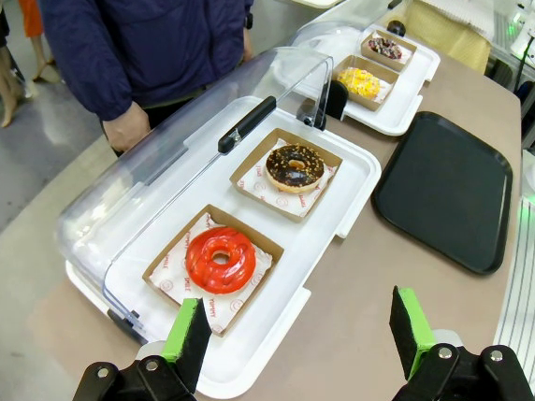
I'd like to know the width of the donut near <215, 278>. Tell me briefly. Answer: 89 millimeters, roughly.
Report the point-to-point distance between the donut near <215, 278> and the black tray near <444, 187>. Tell me briefly. Answer: About 450 millimeters.
What is the depth value of the donut near <215, 278>? Tell me briefly. Answer: I'd say 405 millimeters.
